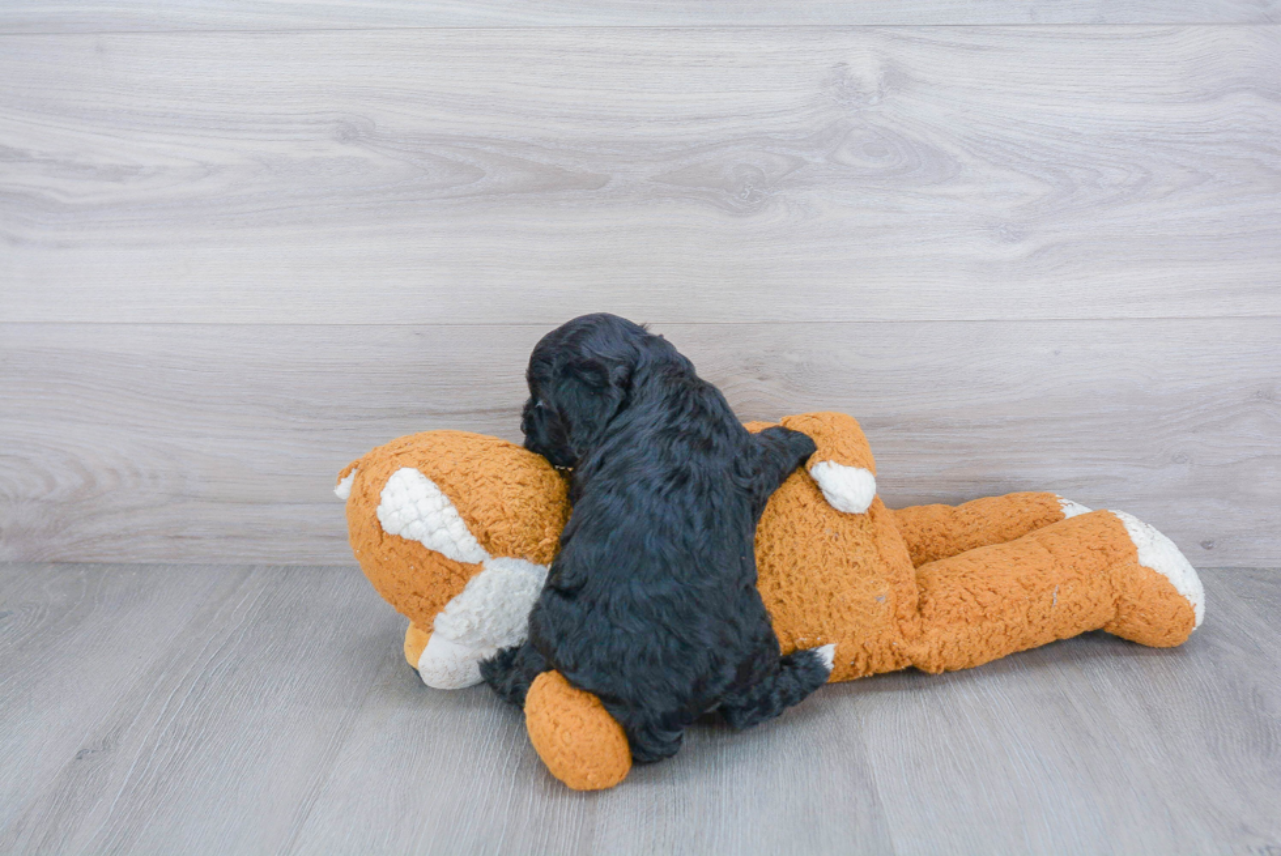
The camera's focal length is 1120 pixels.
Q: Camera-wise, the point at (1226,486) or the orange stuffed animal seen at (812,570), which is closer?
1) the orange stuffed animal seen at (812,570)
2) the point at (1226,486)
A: 1) the orange stuffed animal seen at (812,570)
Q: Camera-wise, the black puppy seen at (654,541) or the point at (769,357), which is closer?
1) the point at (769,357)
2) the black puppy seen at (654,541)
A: 2) the black puppy seen at (654,541)
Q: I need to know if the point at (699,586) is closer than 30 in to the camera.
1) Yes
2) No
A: 1) Yes
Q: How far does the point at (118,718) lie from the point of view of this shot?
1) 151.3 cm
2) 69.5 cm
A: 2) 69.5 cm
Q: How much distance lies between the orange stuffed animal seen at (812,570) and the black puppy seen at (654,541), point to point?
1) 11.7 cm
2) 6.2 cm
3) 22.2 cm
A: 1) 11.7 cm
